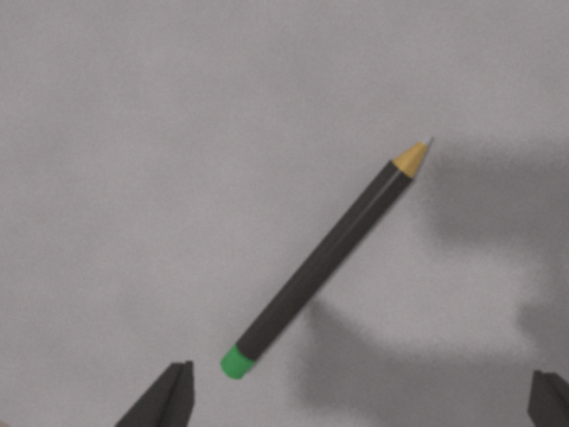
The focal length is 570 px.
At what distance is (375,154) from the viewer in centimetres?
16.7

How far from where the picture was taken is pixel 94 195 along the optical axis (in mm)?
175

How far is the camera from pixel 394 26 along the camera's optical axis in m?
0.156

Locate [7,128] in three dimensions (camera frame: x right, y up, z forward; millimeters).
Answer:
(-81, 25, 170)

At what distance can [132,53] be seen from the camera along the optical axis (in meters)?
0.162

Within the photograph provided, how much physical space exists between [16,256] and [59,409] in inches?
2.26

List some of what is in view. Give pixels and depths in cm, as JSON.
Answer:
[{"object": "pen", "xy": [324, 260], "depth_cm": 16.9}]

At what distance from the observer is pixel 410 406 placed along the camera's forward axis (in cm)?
19.3

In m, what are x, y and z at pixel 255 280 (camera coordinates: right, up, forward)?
(-0.009, -0.021, 0.182)

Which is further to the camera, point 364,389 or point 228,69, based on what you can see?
point 364,389

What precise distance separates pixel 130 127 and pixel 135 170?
1.3cm

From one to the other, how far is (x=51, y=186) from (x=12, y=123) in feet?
0.069

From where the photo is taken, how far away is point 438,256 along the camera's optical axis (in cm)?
17.6

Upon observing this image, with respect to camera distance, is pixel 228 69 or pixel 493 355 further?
pixel 493 355

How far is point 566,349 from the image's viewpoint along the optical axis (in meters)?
0.184

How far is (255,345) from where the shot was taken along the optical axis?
0.178 m

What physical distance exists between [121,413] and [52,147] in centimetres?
9.4
